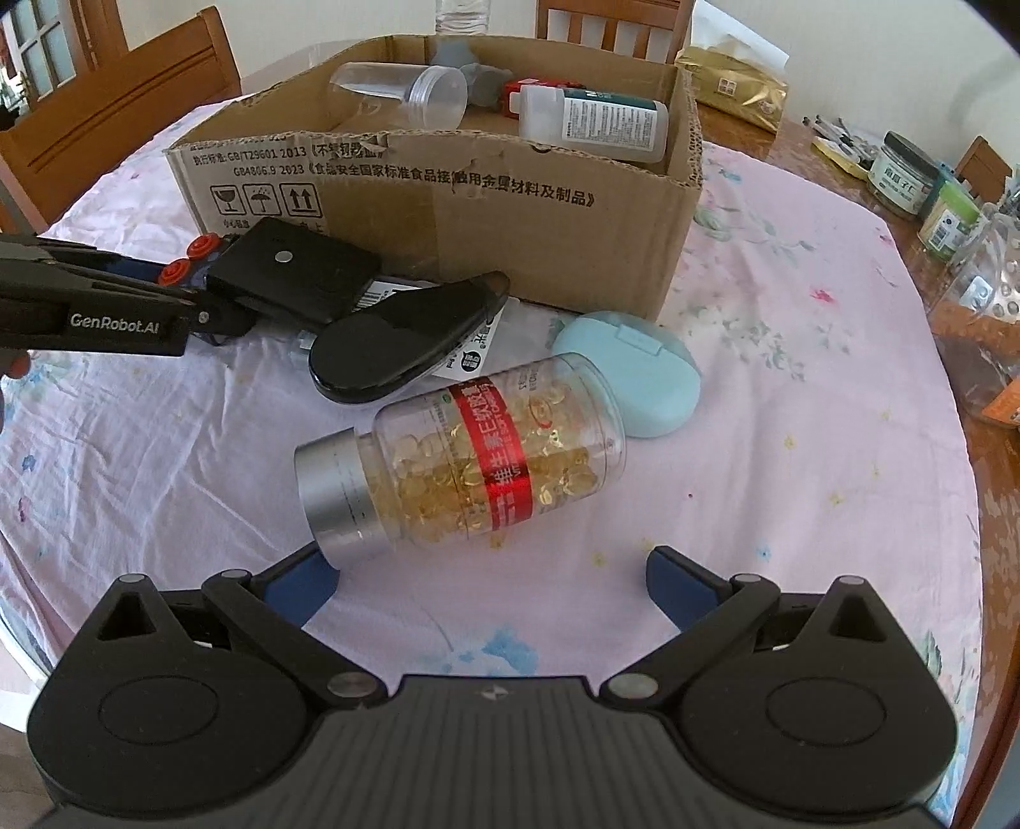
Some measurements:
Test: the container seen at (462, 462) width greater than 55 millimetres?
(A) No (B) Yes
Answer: (A)
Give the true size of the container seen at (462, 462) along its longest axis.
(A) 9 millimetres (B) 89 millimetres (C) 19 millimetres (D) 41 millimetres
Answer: (B)
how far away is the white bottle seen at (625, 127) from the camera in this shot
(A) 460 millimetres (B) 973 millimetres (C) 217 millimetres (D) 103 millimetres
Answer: (C)
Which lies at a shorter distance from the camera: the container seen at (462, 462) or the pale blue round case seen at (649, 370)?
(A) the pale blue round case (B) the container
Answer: (B)
